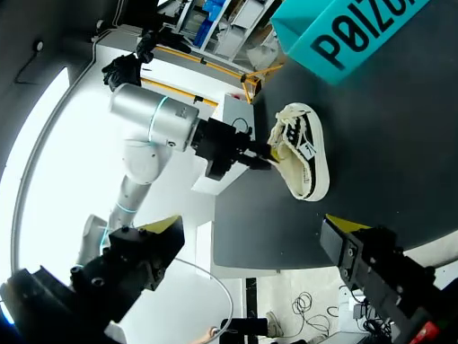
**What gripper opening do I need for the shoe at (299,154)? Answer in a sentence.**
To grasp the shoe at (299,154), the gripper must open about 11.2 cm.

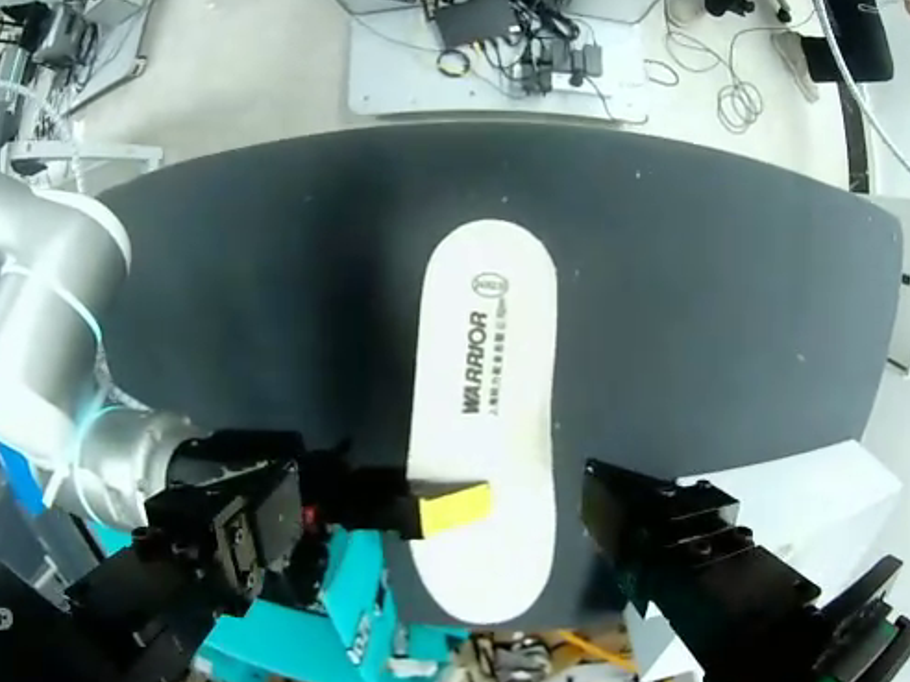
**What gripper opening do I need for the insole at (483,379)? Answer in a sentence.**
To grasp the insole at (483,379), the gripper must open about 7.0 cm.

